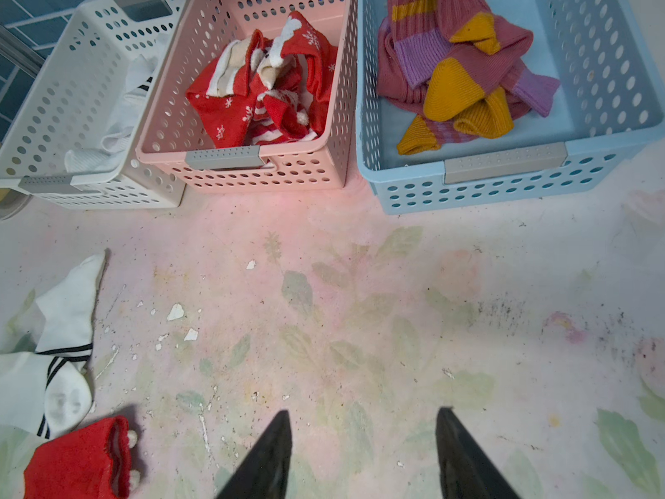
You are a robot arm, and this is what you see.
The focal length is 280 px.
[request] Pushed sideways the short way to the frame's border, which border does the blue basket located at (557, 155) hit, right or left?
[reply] right
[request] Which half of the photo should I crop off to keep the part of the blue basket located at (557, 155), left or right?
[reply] left
